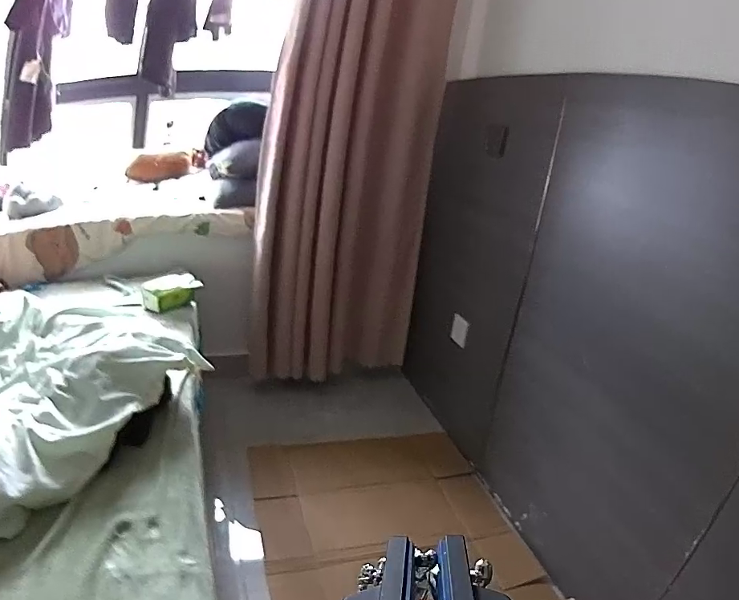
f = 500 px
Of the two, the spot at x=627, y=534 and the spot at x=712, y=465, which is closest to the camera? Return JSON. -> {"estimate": "spot at x=712, y=465"}
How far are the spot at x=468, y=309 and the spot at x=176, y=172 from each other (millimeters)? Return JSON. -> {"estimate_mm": 1472}
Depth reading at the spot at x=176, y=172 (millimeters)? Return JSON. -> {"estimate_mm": 2114}
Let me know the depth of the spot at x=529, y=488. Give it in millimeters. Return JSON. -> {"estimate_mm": 1160}
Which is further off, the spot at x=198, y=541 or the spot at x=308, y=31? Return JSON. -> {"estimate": "spot at x=308, y=31"}
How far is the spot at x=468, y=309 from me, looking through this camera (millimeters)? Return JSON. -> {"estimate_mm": 1519}
